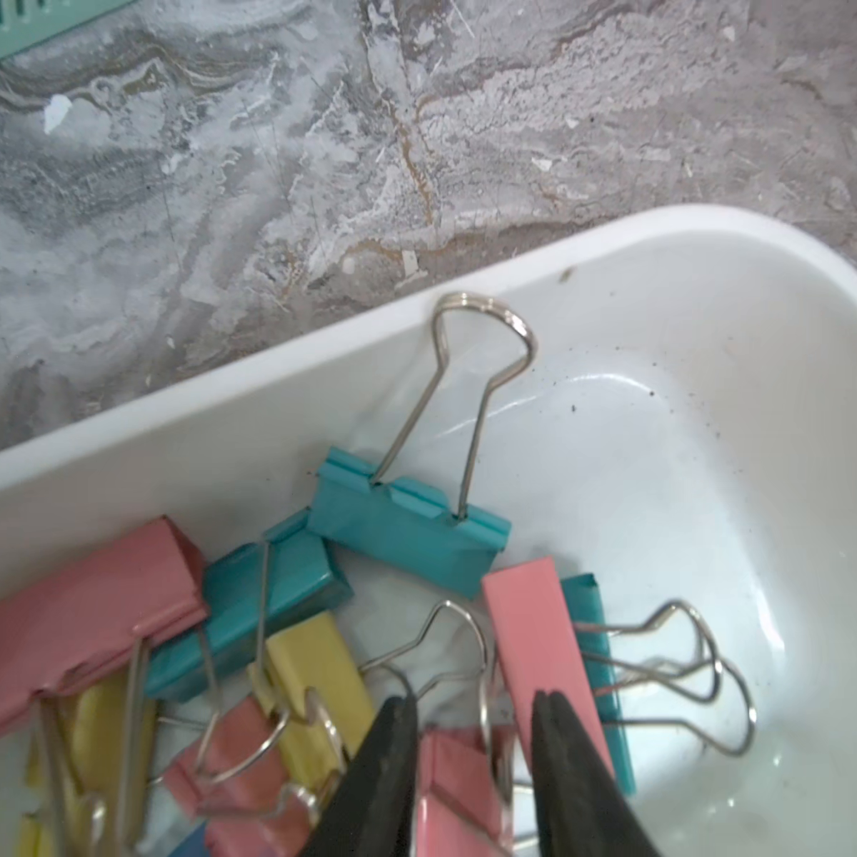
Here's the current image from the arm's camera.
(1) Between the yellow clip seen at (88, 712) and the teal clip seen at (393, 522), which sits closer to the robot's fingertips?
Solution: teal clip
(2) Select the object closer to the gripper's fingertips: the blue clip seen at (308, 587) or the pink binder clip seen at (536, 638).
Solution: pink binder clip
